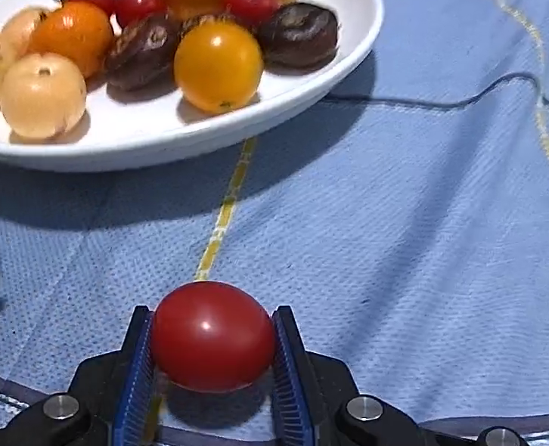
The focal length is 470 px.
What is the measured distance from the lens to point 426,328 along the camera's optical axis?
139 mm

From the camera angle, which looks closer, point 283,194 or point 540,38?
point 283,194

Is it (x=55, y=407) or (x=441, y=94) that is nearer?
(x=55, y=407)

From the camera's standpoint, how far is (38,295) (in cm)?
15.2

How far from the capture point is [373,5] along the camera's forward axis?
21.2 cm

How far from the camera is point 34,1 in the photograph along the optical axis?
0.881 ft

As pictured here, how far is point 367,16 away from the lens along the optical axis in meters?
0.213

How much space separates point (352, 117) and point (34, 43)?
0.523ft

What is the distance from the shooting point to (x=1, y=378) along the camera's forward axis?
0.131 meters

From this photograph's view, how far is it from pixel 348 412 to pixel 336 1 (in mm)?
232

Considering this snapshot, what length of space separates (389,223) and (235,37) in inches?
3.72

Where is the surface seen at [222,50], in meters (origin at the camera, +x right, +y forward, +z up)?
(-0.019, 0.175, 0.068)

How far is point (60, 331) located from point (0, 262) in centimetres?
4.5

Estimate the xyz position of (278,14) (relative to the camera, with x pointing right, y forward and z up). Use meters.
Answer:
(0.004, 0.217, 0.104)

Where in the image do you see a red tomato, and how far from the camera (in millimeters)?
(212, 347), 105 millimeters

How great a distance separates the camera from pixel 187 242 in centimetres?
16.8

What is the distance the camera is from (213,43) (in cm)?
17.5

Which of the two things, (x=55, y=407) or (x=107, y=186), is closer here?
(x=55, y=407)
